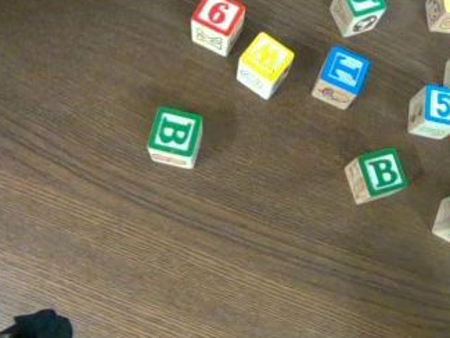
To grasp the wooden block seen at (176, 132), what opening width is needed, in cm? Maybe 3.4 cm.
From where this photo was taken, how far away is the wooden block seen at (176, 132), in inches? That's 11.8 in.
